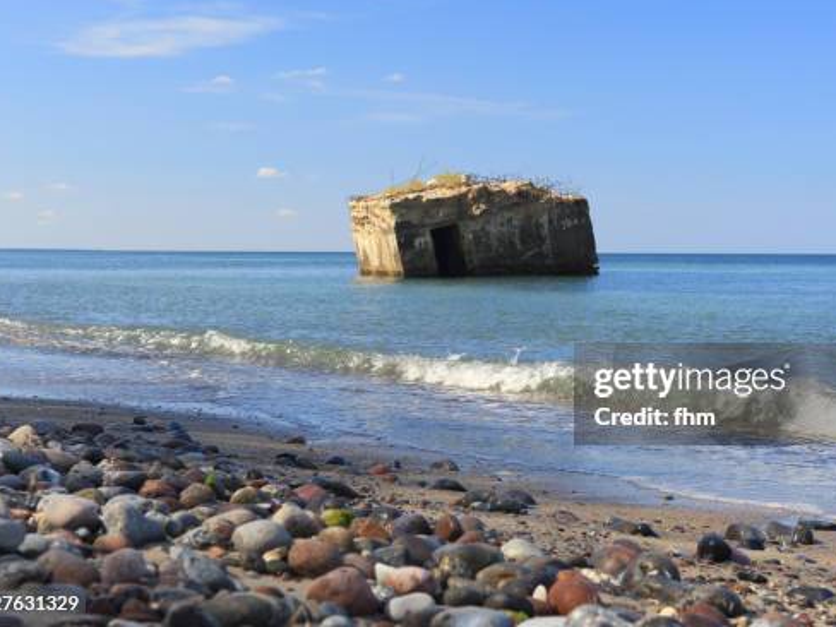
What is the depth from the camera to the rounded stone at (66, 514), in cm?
449.2
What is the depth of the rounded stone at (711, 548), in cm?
516.8
